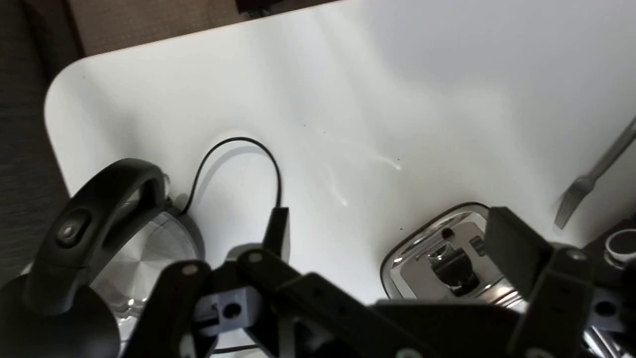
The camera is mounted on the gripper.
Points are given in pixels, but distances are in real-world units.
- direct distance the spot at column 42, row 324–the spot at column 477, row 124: 50 centimeters.
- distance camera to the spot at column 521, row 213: 50 centimeters.
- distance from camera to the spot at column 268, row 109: 48 centimeters.
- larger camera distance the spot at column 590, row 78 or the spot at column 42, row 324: The spot at column 590, row 78.
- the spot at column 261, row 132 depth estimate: 48 centimeters.
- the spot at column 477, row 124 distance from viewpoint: 47 centimeters.
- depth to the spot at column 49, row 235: 30 centimeters.
